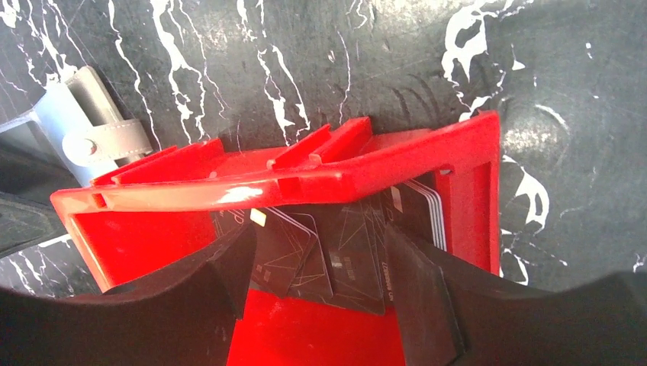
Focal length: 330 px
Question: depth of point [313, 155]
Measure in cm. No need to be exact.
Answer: approx. 11 centimeters

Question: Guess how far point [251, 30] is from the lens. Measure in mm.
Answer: approx. 161 millimeters

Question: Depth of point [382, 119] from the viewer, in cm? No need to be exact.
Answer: approx. 16 centimeters

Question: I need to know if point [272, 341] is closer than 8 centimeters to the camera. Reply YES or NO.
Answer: NO

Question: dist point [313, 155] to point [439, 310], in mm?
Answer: approx. 57 millimeters

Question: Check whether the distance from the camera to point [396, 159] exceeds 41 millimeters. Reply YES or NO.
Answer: YES

